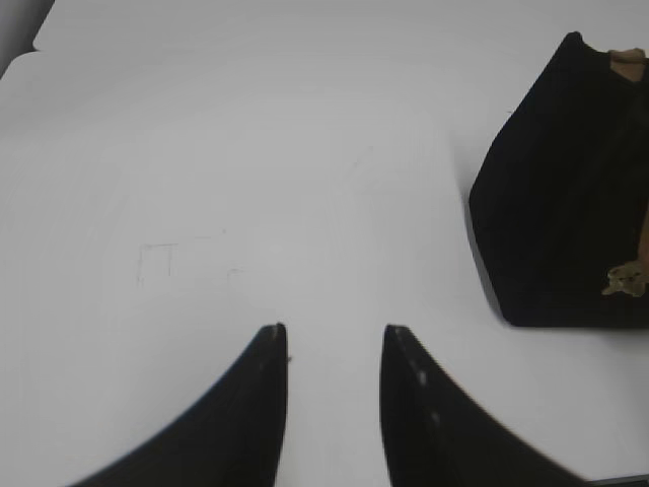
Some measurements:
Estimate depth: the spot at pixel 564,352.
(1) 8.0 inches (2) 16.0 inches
2
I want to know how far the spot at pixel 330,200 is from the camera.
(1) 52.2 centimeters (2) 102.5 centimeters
1
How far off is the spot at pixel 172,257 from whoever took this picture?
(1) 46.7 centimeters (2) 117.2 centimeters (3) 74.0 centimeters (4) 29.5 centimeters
1
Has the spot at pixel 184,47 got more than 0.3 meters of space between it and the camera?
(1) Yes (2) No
1
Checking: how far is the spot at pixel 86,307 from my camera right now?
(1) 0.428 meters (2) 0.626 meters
1
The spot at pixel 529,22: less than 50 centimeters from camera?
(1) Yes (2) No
2
